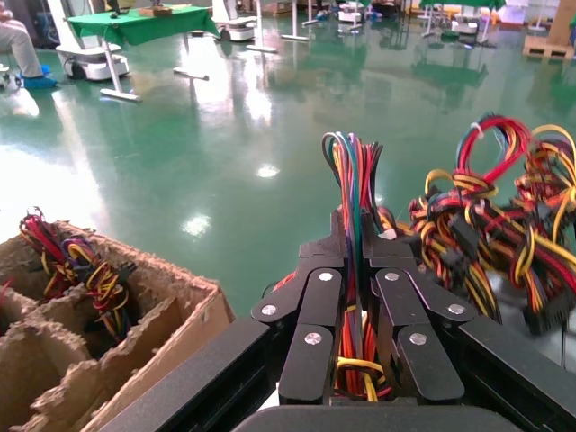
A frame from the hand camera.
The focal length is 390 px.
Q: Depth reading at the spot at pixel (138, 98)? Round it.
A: around 3.74 meters
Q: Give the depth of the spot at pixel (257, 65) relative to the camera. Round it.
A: around 4.67 meters
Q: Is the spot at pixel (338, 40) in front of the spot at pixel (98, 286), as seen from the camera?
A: no
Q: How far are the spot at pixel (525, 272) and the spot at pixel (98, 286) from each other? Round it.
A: around 0.38 meters
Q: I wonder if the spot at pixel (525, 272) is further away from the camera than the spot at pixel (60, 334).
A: no
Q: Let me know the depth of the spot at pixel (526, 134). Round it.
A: around 0.33 meters
